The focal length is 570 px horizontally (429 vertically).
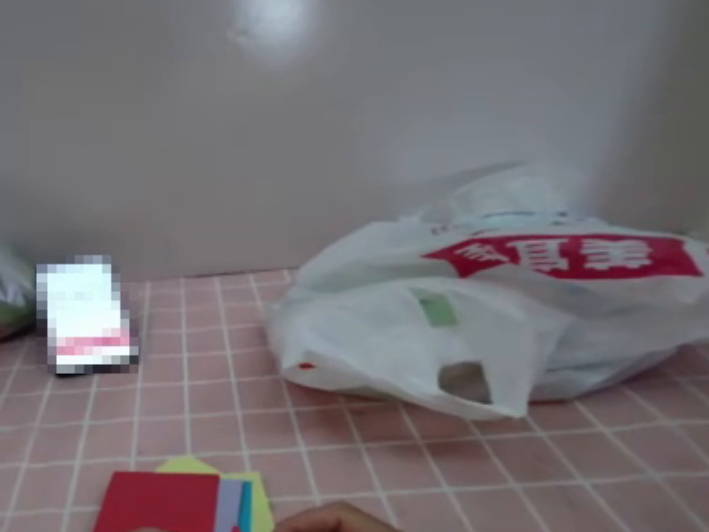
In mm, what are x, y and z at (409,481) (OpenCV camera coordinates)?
(35, 181, 372)

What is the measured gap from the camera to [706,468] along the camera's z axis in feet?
1.350

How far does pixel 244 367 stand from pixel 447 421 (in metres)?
0.165

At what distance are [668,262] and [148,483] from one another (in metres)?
0.366

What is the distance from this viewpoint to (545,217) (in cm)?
63.1

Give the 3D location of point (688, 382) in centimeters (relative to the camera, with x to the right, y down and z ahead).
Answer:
(23.1, 11.8, 50.1)

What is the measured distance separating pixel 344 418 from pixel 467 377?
0.336 feet

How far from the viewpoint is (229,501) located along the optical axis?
325 millimetres

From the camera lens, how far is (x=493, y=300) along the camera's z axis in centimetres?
41.4

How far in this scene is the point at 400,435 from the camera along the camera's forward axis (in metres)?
0.411

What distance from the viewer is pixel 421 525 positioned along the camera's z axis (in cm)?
33.9

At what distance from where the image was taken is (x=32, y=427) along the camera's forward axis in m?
0.377

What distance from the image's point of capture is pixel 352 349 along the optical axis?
36.4 centimetres

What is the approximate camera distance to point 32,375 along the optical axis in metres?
0.443

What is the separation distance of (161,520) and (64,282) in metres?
0.332

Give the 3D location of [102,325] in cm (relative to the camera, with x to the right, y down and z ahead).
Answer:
(-22.2, 6.9, 47.3)

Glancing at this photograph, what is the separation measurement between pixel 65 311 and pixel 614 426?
0.444 m
